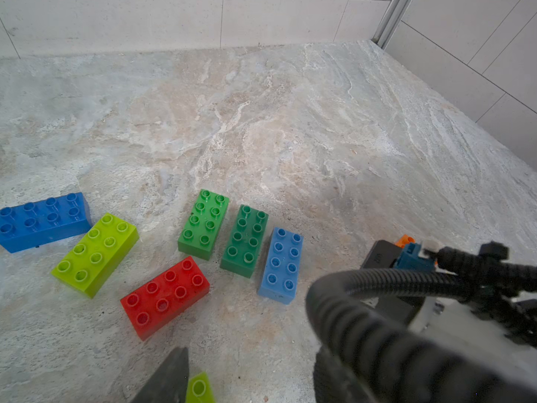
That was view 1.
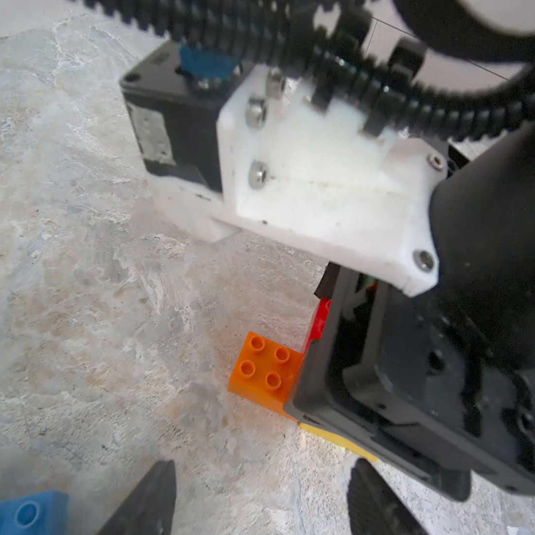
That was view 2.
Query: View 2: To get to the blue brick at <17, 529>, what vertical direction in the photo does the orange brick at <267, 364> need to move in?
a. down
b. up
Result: a.
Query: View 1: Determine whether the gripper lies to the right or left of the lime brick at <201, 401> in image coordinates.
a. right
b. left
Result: a.
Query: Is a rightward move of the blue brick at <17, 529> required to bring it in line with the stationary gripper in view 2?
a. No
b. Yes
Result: b.
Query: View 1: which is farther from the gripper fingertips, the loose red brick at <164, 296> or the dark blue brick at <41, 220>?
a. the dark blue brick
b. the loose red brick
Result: a.
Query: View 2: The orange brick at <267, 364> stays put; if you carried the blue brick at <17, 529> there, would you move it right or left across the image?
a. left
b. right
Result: b.
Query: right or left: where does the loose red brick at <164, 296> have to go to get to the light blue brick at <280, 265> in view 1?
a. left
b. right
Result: b.
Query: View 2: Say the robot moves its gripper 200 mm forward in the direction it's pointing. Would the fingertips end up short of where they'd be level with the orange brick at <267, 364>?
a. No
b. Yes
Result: a.
